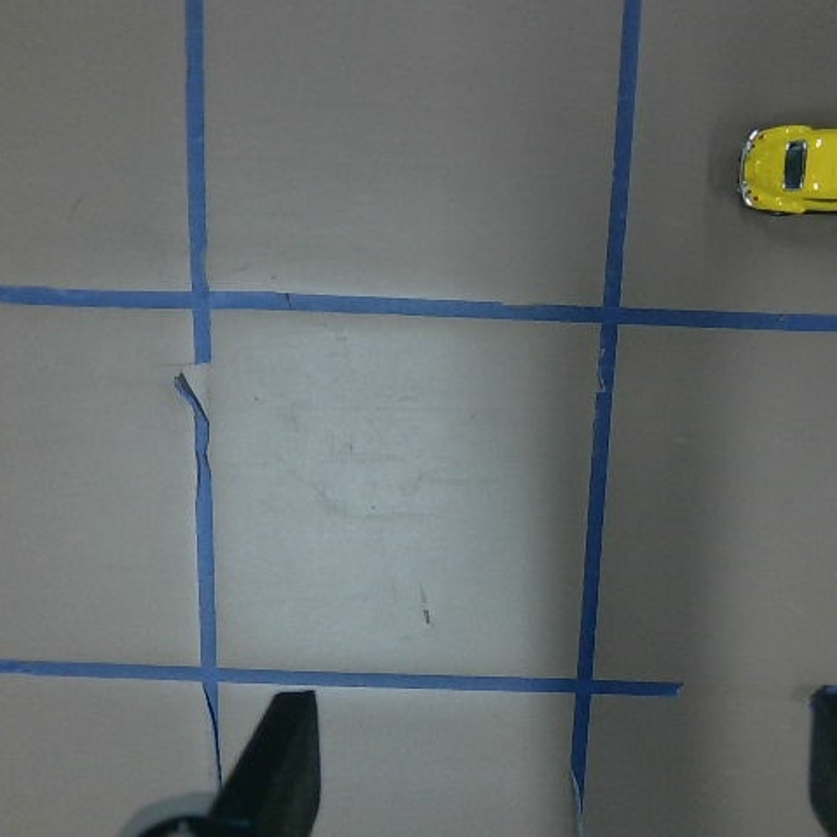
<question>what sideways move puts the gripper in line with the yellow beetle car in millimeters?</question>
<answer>147mm right.</answer>
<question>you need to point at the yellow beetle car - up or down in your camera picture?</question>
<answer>Up.</answer>
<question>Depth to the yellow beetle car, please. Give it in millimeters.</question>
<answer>432mm.</answer>
